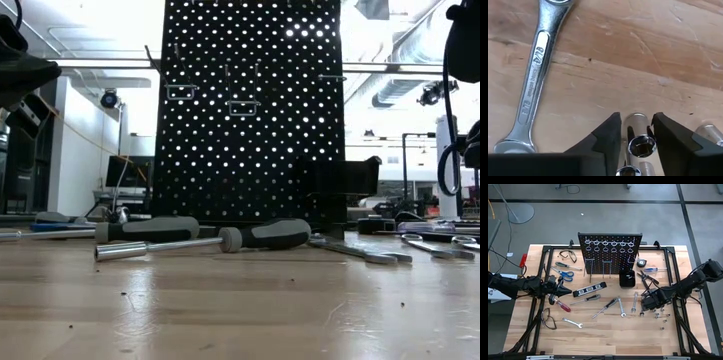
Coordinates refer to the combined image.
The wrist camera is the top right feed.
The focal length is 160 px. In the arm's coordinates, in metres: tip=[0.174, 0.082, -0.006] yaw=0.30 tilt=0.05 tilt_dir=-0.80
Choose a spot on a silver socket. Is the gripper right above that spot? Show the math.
Silver socket: at (636, 137)
Going straight down, the gripper lands at: (639, 118)
Error right in the image ≈ -0.004 m
Error up in the image ≈ -0.002 m
Image right, in the arm's axes = (cos(yaw), sin(yaw)) = (cos(0.30), sin(0.30)) = (0.955, 0.296)
Image up, in the arm's axes = (-sin(yaw), cos(yaw)) = (-0.296, 0.955)
Move = error right * image right + error up * image up = -0.004 * (0.955, 0.296) + (-0.002) * (-0.296, 0.955) = (-0.003, -0.003) m
Goal = tip + move = (0.174, 0.082) + (-0.003, -0.003) = (0.171, 0.079) m
Distance to move = sqrt((-0.003)^2 + (-0.003)^2) = 0.004 m
Lined up (within 0.02 m)? 0.004 < 0.02, so yes
